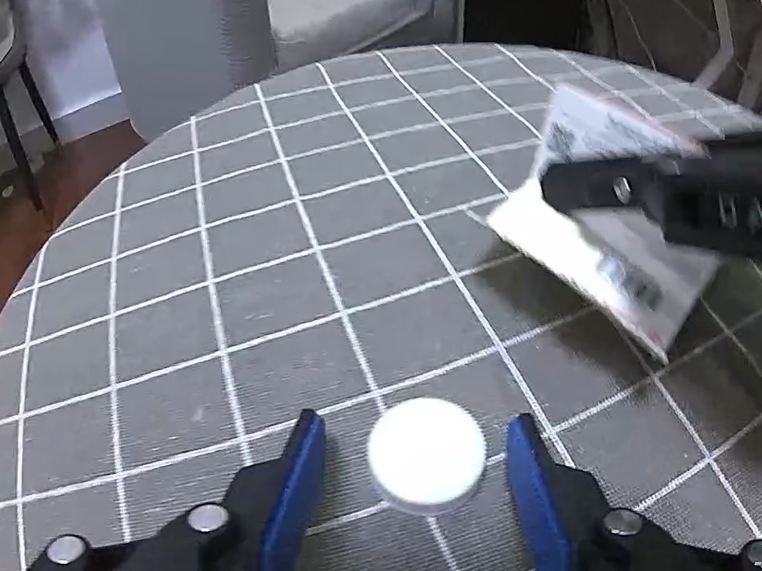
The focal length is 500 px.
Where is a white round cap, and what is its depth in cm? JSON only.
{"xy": [427, 452], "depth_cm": 12.2}
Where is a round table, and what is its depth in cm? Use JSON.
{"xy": [254, 263], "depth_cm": 17.9}
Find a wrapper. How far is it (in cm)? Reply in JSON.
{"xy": [613, 263], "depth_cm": 15.3}
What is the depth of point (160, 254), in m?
0.182
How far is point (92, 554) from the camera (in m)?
0.063
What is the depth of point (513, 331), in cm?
15.9
